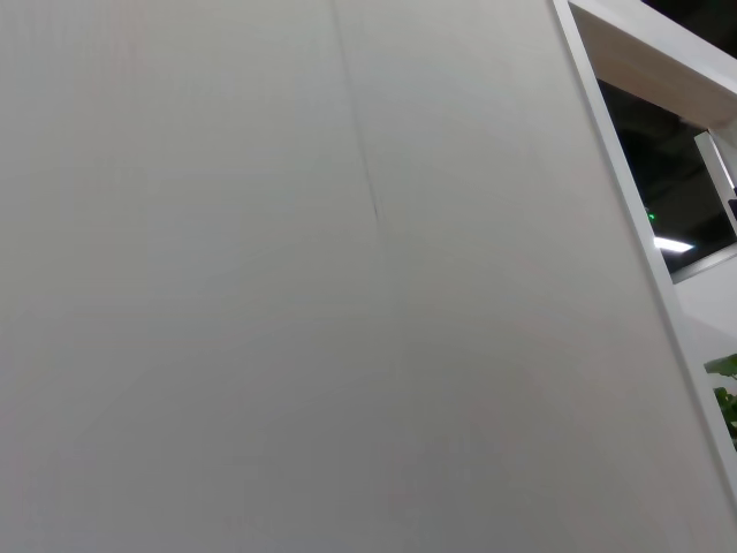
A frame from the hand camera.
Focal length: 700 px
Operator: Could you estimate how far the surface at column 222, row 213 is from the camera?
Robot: roughly 58.3 centimeters
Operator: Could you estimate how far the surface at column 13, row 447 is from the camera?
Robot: roughly 43.9 centimeters
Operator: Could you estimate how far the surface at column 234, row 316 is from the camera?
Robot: roughly 55.6 centimeters
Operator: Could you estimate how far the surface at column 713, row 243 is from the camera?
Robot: roughly 536.2 centimeters
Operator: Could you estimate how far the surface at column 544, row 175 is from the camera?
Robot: roughly 89.6 centimeters
